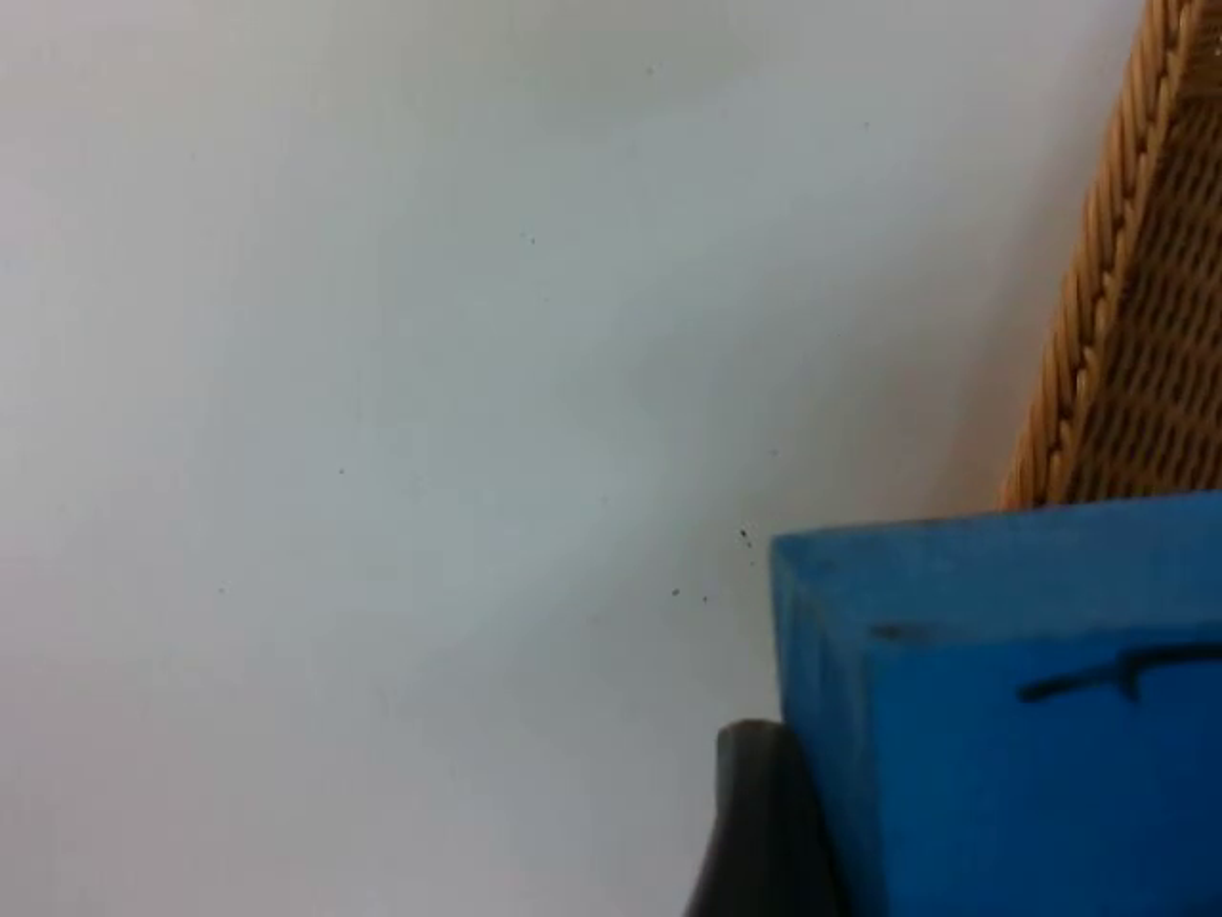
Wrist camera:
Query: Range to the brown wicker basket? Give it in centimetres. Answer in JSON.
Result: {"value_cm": 36.7}
